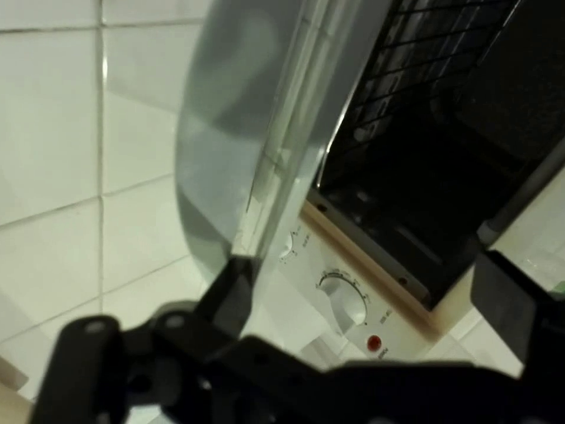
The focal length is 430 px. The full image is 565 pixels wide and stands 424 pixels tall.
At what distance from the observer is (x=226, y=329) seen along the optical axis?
0.349 feet

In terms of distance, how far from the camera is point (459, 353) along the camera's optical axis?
517 millimetres

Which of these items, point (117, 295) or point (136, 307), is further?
point (136, 307)

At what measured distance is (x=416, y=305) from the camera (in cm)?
27.5

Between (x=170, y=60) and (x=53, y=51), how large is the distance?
64 millimetres

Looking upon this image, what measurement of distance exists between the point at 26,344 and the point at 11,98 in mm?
210

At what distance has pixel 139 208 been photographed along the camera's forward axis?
31.1 cm

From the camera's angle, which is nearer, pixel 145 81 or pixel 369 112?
pixel 145 81

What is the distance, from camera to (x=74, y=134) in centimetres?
23.3

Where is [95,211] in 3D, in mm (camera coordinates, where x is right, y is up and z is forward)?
(-123, 1, 283)

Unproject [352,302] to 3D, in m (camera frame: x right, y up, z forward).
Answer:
(0.047, -0.061, 0.292)

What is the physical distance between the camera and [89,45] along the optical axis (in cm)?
20.6

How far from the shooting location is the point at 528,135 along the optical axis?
39.1 cm

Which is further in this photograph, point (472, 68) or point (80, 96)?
point (472, 68)

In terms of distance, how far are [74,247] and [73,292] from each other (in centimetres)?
5.2

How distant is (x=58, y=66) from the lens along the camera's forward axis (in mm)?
203

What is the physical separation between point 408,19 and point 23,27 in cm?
24.9

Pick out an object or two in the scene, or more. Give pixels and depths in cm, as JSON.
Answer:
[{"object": "knobs", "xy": [346, 303], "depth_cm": 29.6}]
